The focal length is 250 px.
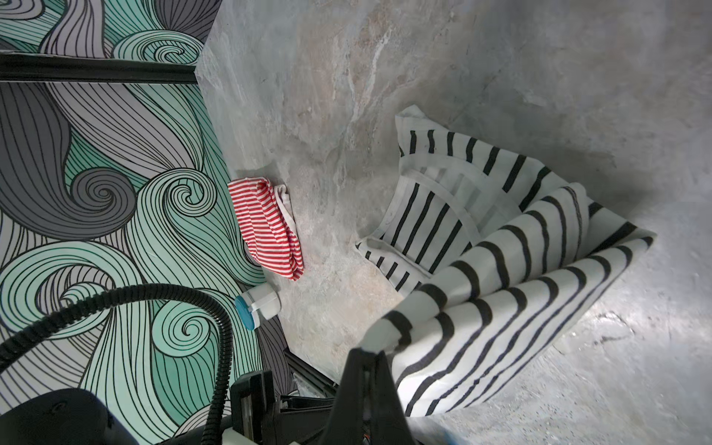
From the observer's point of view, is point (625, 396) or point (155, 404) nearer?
point (625, 396)

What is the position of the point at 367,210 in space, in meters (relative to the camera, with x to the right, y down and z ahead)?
(0.003, -0.010, 0.317)

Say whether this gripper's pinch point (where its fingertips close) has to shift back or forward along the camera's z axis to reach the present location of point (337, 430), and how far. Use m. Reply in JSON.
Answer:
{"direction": "back", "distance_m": 0.037}

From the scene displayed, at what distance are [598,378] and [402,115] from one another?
0.26 metres

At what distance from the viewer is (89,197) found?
49.5 centimetres

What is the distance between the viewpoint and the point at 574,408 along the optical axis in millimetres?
213

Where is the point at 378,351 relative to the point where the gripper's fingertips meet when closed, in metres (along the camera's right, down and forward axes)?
(0.006, -0.007, -0.007)

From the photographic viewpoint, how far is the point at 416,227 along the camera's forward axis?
10.33 inches

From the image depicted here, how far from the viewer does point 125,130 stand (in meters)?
0.54

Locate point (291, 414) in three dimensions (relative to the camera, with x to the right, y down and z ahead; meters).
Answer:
(-0.054, 0.135, 0.184)

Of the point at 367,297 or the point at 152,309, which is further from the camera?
the point at 152,309

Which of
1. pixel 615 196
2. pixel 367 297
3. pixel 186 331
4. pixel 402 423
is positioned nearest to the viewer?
pixel 402 423

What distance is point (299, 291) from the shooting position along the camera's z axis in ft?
1.77

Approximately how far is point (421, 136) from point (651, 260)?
175 mm

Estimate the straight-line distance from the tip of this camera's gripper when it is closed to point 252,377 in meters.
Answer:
0.16

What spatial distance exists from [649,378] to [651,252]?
0.291 ft

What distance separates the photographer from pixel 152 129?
569mm

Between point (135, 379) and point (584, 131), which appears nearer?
point (584, 131)

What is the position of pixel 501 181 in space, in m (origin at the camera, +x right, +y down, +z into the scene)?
(0.104, -0.027, 0.191)

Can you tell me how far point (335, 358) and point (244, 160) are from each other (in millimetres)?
434

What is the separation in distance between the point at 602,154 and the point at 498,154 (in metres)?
0.06

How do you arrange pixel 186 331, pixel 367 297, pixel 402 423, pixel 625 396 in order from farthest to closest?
pixel 186 331 → pixel 367 297 → pixel 625 396 → pixel 402 423

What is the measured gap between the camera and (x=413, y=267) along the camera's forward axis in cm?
27.6

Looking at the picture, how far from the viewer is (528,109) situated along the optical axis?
0.572 ft

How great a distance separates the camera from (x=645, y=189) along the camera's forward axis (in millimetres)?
147

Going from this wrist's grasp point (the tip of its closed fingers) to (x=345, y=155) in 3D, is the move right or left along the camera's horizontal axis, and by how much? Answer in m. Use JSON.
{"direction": "left", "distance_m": 0.024}

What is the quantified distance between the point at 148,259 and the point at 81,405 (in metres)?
0.54
